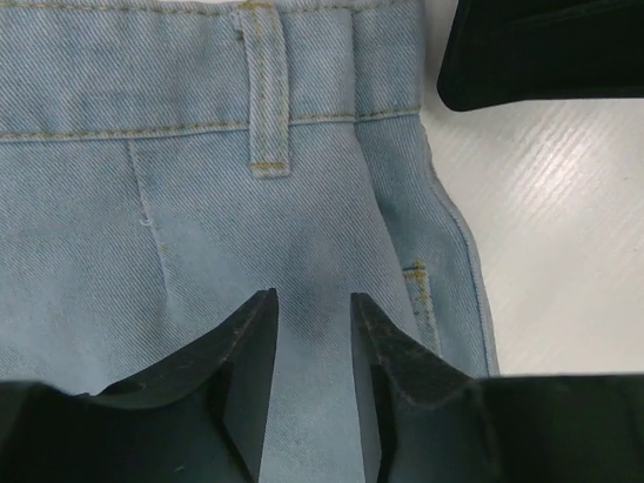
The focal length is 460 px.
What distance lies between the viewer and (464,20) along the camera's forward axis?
13.2 centimetres

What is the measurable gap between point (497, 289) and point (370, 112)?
9.2cm

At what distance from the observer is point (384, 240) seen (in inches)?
6.94

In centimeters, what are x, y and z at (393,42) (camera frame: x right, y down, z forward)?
(2.7, -7.5, 17.3)

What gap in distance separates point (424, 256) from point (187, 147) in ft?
0.336

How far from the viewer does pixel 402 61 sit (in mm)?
173

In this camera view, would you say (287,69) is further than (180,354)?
Yes

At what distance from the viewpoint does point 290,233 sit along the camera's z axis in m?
0.170

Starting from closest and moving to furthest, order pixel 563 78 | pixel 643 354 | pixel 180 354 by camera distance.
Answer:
pixel 180 354 → pixel 563 78 → pixel 643 354

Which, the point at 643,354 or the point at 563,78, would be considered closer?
the point at 563,78

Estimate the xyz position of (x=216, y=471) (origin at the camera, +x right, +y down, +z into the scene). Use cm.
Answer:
(-1.6, 3.5, 6.9)

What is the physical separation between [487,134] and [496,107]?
0.011 meters

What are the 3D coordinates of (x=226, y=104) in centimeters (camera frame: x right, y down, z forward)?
(-3.3, -4.8, 16.1)

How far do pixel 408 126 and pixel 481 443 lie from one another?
15.8 cm

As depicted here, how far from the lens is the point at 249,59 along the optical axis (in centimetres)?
15.7

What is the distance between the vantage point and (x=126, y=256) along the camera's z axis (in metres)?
0.174

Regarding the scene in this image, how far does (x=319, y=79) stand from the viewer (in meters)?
0.163

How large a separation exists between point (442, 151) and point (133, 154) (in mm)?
116

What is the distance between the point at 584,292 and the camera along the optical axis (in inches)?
7.55

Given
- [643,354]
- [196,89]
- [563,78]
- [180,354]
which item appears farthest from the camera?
[643,354]

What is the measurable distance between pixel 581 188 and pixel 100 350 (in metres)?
0.205

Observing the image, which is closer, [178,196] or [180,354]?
[180,354]

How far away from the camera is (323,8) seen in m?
0.159
